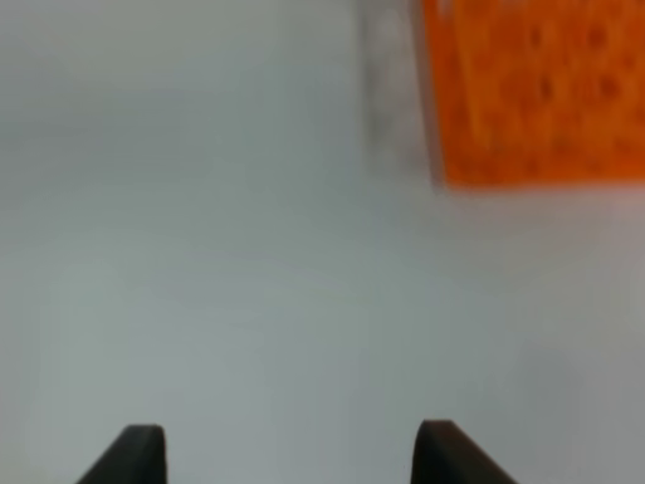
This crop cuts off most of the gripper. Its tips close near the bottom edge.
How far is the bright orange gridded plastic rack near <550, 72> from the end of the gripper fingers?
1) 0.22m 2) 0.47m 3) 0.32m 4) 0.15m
3
